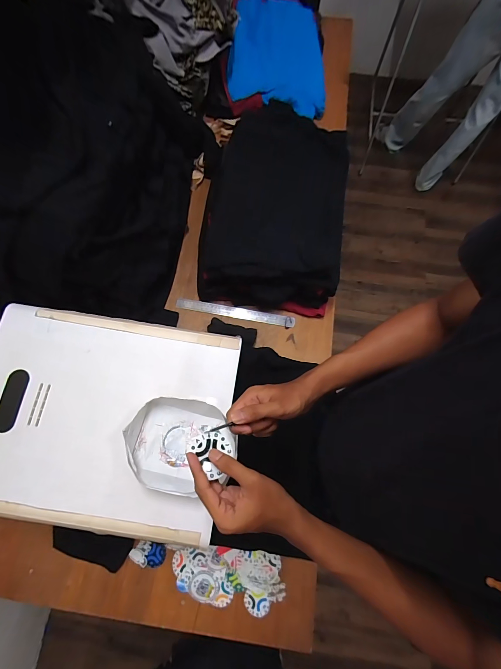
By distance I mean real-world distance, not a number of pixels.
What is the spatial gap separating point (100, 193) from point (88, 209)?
0.051 m

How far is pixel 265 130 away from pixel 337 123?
1.523 ft

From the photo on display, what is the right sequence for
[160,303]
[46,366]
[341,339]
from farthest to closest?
[341,339] → [160,303] → [46,366]

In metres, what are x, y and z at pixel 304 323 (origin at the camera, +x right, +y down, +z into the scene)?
(0.144, -0.020, 0.817)

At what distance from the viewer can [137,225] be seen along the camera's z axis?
0.703 metres

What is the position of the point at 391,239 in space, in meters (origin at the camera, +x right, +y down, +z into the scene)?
(0.850, -0.542, 1.922)

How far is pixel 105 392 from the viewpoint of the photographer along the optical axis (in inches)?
21.74

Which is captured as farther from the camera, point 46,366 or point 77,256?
point 77,256

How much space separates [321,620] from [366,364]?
1.427 metres

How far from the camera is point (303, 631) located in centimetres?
53.4

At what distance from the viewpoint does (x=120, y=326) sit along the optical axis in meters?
0.609

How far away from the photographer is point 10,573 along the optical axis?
561 millimetres

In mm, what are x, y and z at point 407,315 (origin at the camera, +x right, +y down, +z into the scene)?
(230, -21, 451)

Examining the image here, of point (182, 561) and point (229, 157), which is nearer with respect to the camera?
point (182, 561)

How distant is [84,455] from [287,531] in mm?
401

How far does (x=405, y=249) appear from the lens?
191.5 centimetres

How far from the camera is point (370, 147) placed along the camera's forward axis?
2.133m

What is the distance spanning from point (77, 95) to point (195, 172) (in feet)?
1.260

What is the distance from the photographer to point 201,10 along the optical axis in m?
0.989

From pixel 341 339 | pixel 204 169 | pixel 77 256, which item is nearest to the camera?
pixel 77 256

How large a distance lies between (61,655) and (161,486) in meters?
1.450

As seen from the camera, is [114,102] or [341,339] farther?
[341,339]

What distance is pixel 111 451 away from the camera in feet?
1.684
